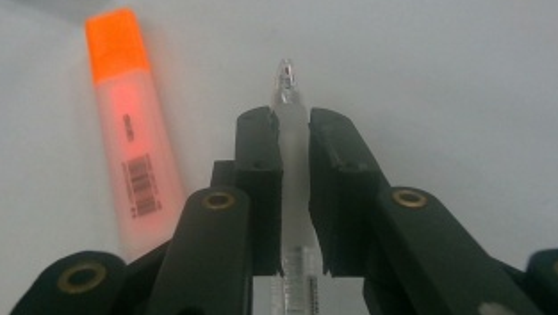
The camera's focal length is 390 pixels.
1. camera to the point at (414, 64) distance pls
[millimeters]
176 mm.
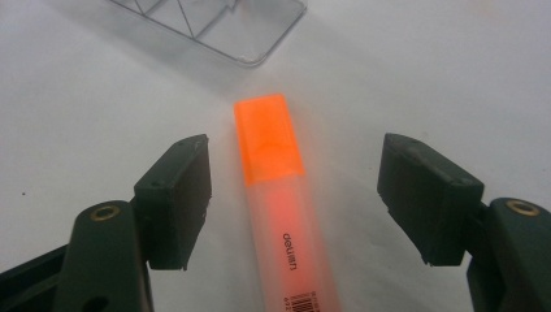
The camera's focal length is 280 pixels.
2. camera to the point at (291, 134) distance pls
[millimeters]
119 mm.
